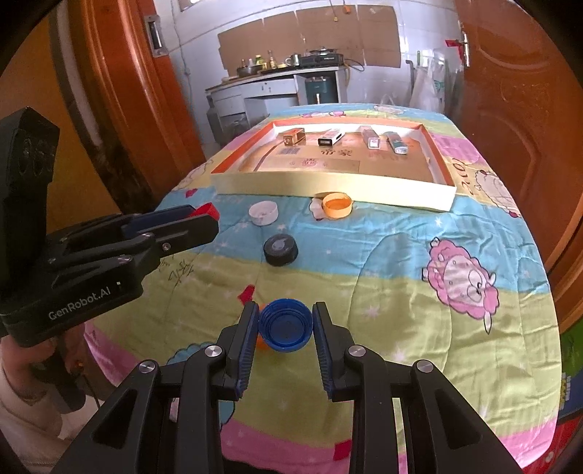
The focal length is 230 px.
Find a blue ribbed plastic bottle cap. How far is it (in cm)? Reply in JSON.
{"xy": [286, 323], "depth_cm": 12.0}
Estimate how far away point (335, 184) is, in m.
0.229
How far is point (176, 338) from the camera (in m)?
0.161
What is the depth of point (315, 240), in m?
0.206
